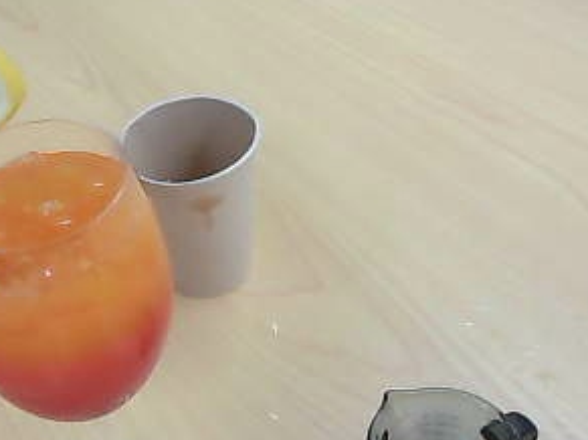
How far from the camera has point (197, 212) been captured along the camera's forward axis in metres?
0.463

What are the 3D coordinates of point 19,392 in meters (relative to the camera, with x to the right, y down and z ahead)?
(-0.090, 0.057, 0.301)

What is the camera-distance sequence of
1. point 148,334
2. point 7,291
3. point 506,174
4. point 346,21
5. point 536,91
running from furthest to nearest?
point 346,21 → point 536,91 → point 506,174 → point 148,334 → point 7,291

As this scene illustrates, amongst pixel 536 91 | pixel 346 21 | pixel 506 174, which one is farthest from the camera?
pixel 346 21

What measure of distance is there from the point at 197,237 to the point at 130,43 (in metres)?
0.299

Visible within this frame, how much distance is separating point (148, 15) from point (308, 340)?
374 millimetres

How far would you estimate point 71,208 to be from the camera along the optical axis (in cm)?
29.6

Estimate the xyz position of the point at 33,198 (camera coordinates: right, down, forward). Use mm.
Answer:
(-86, -7, 299)

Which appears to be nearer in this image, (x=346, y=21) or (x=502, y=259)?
(x=502, y=259)

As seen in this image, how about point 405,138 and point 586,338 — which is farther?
point 405,138

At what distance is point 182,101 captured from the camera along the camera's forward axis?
1.632 ft

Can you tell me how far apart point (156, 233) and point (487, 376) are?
22.6 centimetres

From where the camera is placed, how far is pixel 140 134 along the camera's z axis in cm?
49.1

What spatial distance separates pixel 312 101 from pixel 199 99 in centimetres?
16.5

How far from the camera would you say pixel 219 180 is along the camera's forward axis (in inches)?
17.78

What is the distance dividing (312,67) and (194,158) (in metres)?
0.192

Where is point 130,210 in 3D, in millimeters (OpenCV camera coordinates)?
(-52, -3, 290)

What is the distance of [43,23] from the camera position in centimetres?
75.5

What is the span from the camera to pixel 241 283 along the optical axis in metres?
0.523

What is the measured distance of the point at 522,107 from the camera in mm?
633

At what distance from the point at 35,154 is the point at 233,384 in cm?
20.5

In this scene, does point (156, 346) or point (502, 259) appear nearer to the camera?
point (156, 346)

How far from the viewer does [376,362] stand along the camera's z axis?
48.2 cm
